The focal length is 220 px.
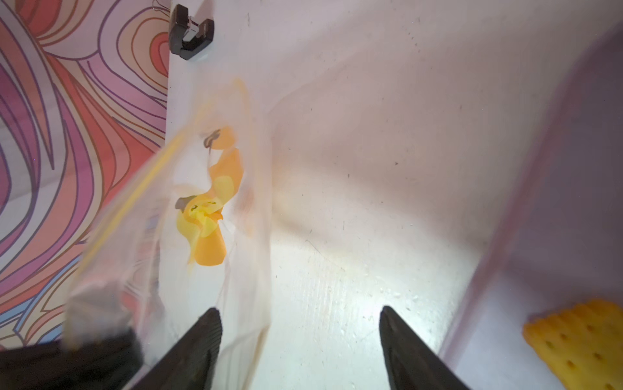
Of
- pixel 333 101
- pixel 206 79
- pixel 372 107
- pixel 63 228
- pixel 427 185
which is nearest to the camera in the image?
pixel 427 185

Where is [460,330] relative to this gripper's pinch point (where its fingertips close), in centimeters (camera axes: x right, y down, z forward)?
(9.0, 2.1, 2.9)

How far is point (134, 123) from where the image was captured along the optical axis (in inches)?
18.91

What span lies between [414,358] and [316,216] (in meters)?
0.13

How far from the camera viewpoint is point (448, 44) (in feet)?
0.42

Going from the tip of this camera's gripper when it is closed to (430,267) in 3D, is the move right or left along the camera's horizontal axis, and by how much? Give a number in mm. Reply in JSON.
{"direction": "right", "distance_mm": 79}

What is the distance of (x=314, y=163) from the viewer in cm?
19.7

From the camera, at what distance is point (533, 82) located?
0.345 feet

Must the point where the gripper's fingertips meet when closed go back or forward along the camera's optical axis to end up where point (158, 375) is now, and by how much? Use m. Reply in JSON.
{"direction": "back", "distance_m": 0.036}

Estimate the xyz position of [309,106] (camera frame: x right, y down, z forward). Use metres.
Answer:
(0.006, -0.076, 0.201)

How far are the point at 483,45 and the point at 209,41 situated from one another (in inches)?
13.90

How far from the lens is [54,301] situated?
435 mm

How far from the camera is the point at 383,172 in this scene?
15.5cm

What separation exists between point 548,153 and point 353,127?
0.11 m

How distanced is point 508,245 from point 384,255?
2.61 inches

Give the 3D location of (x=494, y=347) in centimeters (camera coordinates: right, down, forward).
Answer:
(10.1, 7.5, 11.4)

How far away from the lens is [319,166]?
0.633 feet

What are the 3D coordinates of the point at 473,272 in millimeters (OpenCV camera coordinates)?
(95, 40, 120)

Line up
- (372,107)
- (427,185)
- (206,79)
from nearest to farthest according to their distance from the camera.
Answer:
(427,185), (372,107), (206,79)

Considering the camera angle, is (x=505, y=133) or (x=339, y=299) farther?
(x=339, y=299)

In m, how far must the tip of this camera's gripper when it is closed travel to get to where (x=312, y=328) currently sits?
0.12

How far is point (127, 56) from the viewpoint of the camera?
0.46 m

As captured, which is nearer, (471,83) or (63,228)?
(471,83)

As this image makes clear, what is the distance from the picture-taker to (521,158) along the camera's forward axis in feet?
0.35

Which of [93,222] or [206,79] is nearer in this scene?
[206,79]

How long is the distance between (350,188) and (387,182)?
0.096 ft

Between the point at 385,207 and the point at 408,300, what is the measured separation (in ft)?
0.19
